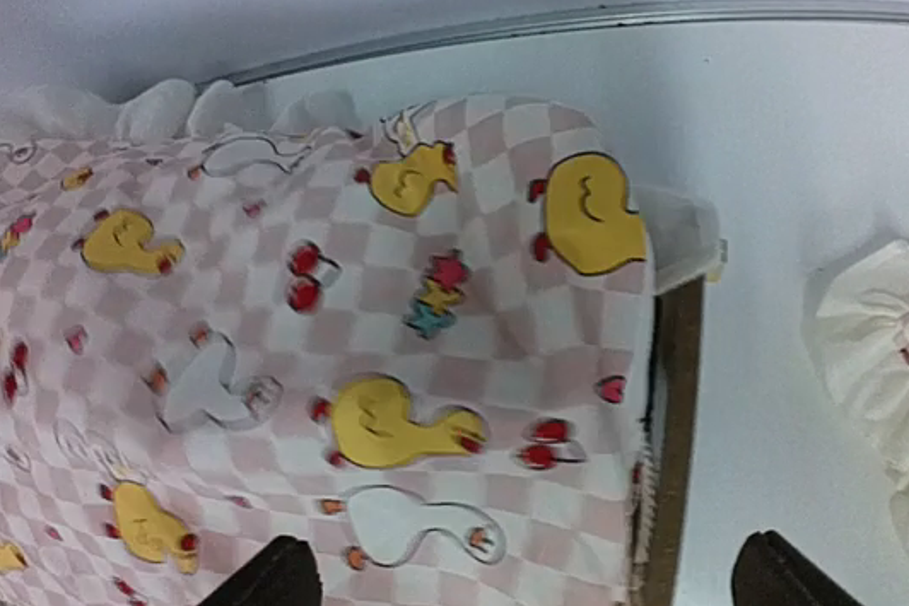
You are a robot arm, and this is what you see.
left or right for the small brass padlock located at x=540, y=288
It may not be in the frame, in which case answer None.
None

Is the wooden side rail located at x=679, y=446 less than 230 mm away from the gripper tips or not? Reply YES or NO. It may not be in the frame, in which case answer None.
YES.

